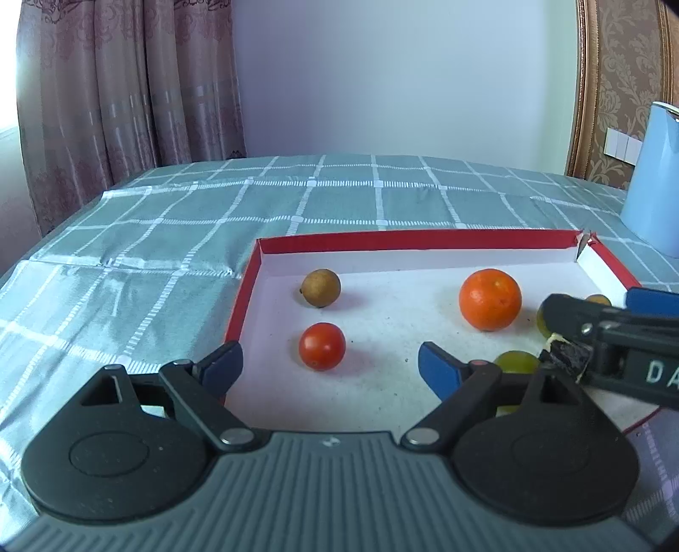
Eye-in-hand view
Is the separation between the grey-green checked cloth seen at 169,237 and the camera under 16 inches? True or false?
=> true
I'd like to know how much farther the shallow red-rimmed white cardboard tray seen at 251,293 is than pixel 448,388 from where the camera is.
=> 3.9 inches
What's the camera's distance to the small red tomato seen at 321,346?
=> 6.6 inches
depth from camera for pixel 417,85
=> 35.1 inches
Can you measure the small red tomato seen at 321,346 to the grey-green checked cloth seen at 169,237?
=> 9.4 inches
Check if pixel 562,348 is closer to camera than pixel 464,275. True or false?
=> true
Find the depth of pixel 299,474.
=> 2.0 inches
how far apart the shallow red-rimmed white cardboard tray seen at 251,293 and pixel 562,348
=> 7.7 inches
